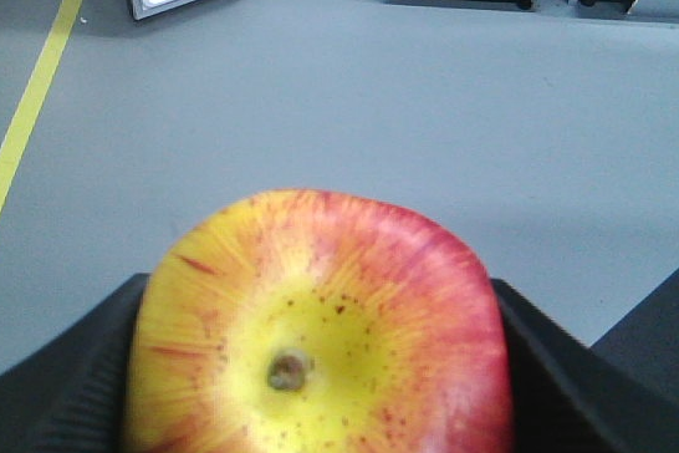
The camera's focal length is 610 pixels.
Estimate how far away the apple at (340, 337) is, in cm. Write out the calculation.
Physical size ≈ 5.9 cm
Edge pixels: (134, 337), (503, 337)
Size in the image = 503 − 134 = 369 px
Depth = focal length × physical size ÷ size in the image = 610 × 5.9 ÷ 369 = 9.8 cm
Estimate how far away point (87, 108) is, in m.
1.520
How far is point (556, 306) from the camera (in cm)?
127.7
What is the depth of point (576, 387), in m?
0.082
